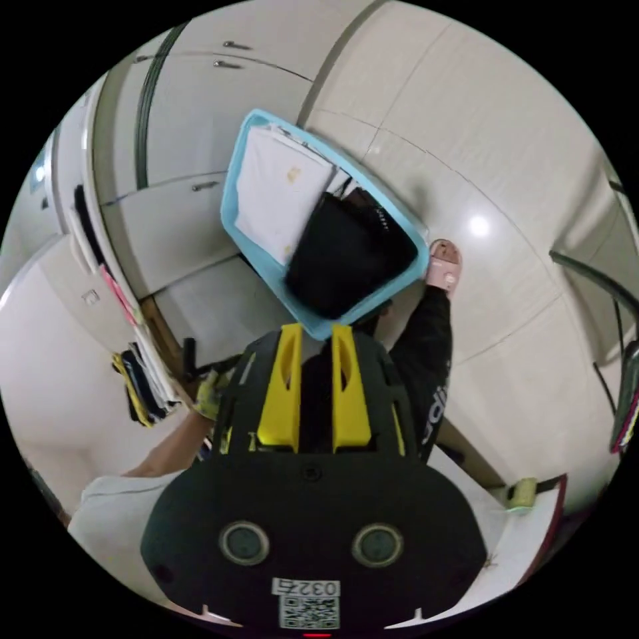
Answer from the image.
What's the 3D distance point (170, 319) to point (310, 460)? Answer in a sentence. Point (310, 460) lies at a distance from point (170, 319) of about 61.8 centimeters.
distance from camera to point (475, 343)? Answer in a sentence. The distance from the camera to point (475, 343) is 47.3 centimeters.
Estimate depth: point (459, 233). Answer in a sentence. The range from the camera to point (459, 233) is 35.2 centimeters.
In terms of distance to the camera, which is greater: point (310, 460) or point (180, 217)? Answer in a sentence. When point (310, 460) and point (180, 217) are compared by camera distance, the farther is point (180, 217).
